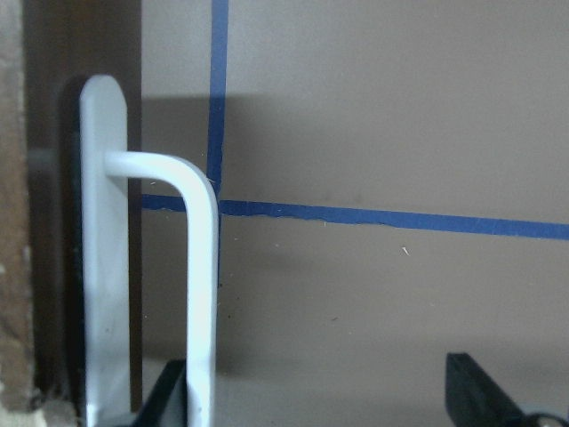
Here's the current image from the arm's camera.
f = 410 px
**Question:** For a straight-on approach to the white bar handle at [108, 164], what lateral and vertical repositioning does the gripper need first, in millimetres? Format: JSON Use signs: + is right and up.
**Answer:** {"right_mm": -67, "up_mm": 77}

